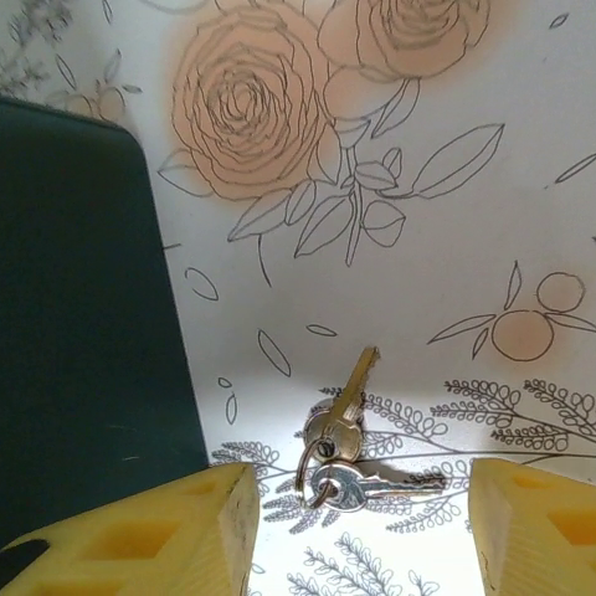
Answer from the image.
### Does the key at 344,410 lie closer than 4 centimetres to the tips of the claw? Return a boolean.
true

